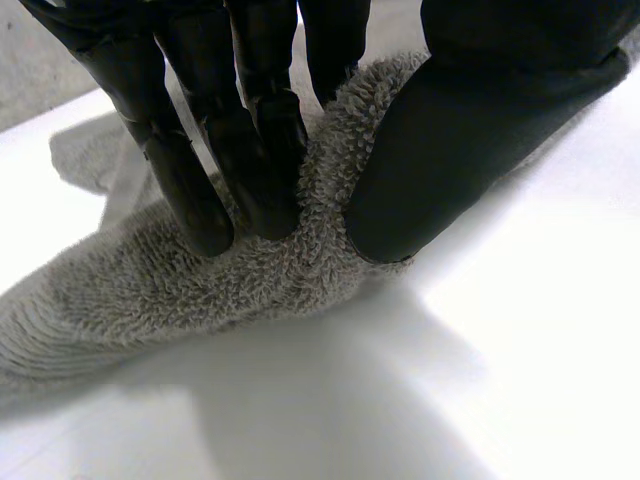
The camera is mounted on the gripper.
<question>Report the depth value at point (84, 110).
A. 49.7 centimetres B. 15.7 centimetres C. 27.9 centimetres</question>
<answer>A</answer>
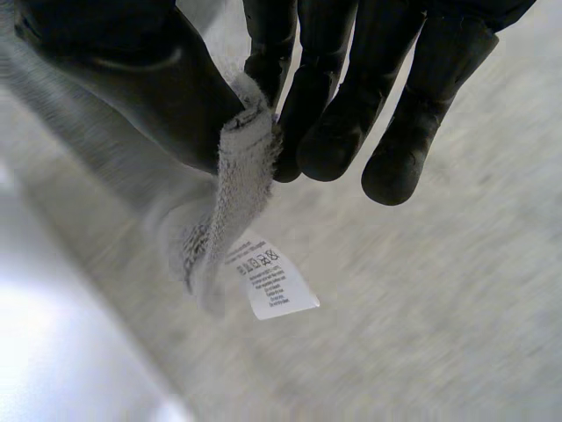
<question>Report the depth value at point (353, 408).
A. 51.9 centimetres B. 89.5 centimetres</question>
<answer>A</answer>
